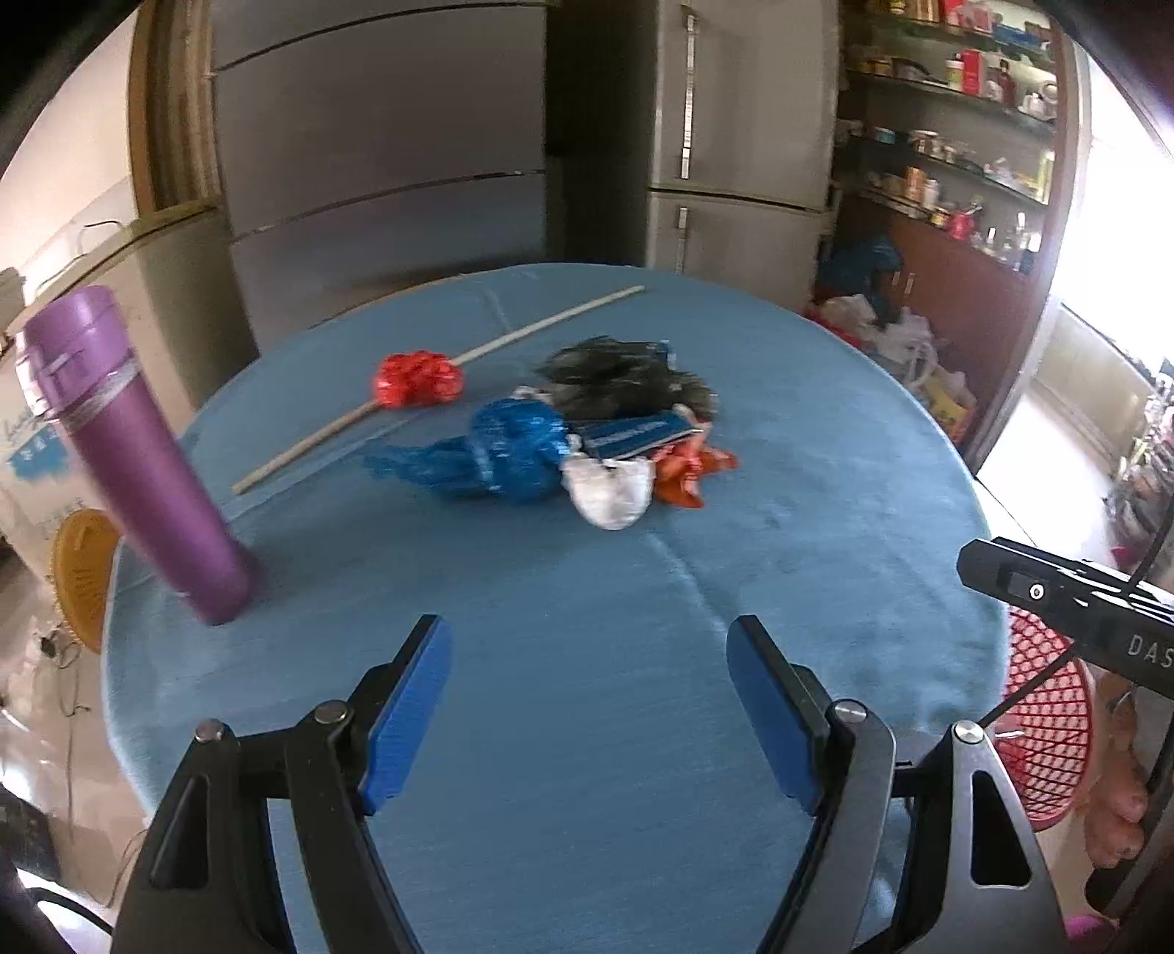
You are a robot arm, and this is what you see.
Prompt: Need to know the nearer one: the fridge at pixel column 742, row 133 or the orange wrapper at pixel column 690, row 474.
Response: the orange wrapper

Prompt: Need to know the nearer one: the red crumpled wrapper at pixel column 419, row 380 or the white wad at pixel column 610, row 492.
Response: the white wad

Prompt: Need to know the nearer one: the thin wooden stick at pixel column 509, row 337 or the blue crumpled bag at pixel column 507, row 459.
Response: the blue crumpled bag

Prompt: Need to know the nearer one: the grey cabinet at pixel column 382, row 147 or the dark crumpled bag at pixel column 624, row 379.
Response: the dark crumpled bag

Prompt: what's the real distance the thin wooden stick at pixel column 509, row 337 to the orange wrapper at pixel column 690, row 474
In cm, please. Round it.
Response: approx. 28 cm

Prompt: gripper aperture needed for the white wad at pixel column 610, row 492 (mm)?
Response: approx. 50 mm

